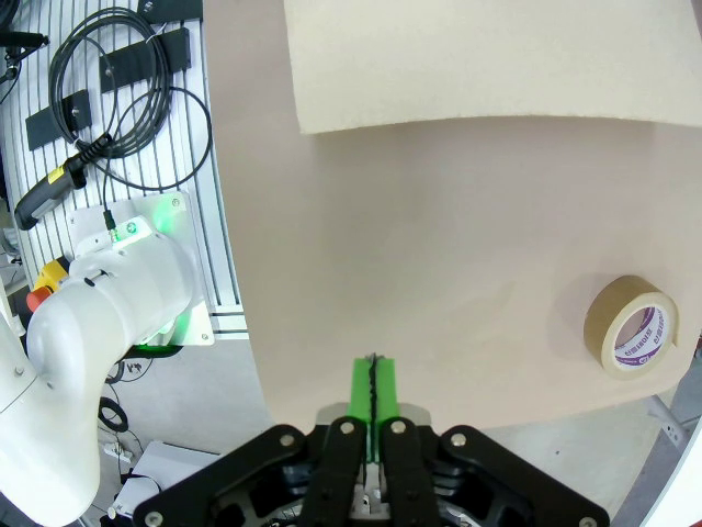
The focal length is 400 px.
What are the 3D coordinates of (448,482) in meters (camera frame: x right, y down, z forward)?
(0.027, 0.058, 0.096)

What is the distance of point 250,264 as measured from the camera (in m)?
0.386

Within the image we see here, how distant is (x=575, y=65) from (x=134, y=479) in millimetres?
1957

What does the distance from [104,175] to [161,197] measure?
0.098 metres

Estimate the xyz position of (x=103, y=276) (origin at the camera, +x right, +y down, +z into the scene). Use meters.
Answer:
(-0.287, 0.003, 0.392)

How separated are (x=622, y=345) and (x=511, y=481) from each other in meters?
0.427

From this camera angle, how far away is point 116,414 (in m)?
1.494

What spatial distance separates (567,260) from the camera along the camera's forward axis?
0.366m

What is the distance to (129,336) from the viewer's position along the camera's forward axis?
1.327 ft

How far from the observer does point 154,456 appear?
5.127ft

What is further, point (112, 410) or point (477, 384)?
point (112, 410)

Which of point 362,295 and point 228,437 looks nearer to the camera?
point 362,295

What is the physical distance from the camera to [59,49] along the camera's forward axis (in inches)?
15.84

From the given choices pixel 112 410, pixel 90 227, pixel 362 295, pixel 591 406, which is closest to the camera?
pixel 362 295

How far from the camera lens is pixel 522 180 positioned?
1.122ft

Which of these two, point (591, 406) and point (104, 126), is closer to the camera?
point (591, 406)

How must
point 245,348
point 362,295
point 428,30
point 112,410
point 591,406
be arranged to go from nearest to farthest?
point 428,30 < point 362,295 < point 591,406 < point 245,348 < point 112,410

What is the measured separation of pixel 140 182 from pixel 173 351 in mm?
266

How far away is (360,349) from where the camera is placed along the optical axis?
0.412 m

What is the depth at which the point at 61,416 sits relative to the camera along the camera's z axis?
0.873 feet

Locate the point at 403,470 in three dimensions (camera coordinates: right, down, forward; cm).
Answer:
(1.2, 4.7, 8.5)

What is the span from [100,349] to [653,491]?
2669 millimetres

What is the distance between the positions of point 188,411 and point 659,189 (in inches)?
68.89
